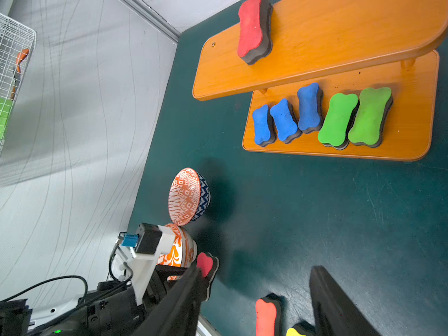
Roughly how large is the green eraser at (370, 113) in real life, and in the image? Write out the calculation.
Real size ≈ 7.2 cm
Edge pixels: (362, 144), (378, 88)
Apparent size = √((378 - 362)² + (144 - 88)²) = 58 px
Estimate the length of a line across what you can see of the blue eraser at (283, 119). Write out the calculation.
Real size ≈ 6.9 cm
Edge pixels: (277, 103), (292, 140)
Apparent size = √((292 - 277)² + (140 - 103)²) = 40 px
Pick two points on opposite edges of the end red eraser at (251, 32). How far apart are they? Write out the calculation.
Real size ≈ 3.5 cm
Edge pixels: (239, 32), (270, 32)
Apparent size = 270 - 239 = 31 px
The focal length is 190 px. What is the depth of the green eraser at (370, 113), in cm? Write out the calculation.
Depth = focal length · real size / apparent size = 190 · 7.2 / 58 = 23.6 cm
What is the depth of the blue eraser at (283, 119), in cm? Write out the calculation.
Depth = focal length · real size / apparent size = 190 · 6.9 / 40 = 32.8 cm
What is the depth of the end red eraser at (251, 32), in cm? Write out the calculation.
Depth = focal length · real size / apparent size = 190 · 3.5 / 31 = 21.5 cm
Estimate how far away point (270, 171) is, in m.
0.36
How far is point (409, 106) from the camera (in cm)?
24.6
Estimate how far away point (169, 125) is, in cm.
65.1
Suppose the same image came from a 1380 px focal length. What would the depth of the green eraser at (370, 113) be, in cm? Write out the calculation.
Depth = focal length · real size / apparent size = 1380 · 7.2 / 58 = 171.3 cm
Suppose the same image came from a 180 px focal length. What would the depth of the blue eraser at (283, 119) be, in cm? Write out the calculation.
Depth = focal length · real size / apparent size = 180 · 6.9 / 40 = 31.1 cm
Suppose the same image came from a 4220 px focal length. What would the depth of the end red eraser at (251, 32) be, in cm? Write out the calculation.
Depth = focal length · real size / apparent size = 4220 · 3.5 / 31 = 476.5 cm
